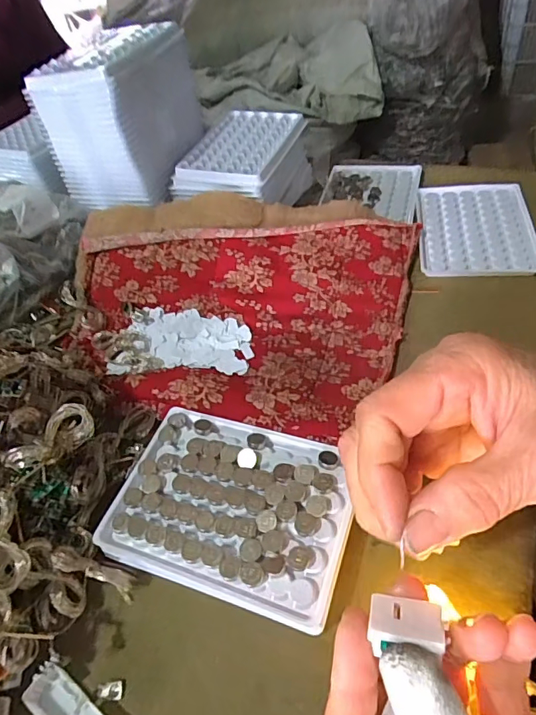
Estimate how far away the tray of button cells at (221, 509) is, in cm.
27.0
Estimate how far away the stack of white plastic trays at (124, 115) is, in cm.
44.3
